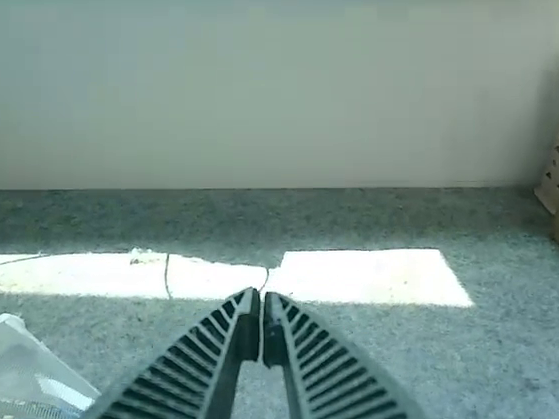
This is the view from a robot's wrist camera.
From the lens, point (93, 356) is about 346 mm away.
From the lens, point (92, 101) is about 485 mm away.
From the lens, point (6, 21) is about 438 mm away.
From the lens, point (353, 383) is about 88 mm away.
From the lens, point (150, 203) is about 518 mm away.
